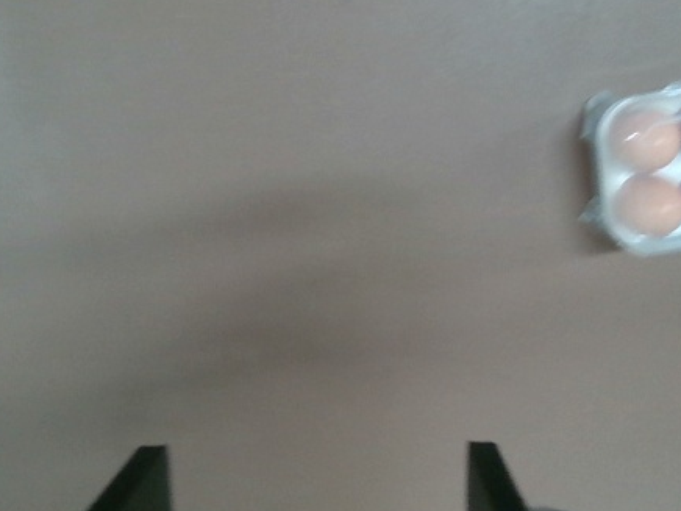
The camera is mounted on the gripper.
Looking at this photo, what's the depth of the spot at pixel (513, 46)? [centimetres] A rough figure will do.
Close to 40 centimetres.
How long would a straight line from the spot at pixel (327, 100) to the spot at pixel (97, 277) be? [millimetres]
My estimate is 213 millimetres.
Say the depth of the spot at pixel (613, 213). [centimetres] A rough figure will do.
I'd say 40 centimetres.
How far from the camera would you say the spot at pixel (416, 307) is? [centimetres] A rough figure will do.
45 centimetres.
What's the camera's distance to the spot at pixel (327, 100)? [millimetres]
Looks like 413 millimetres.
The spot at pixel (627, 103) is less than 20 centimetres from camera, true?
No
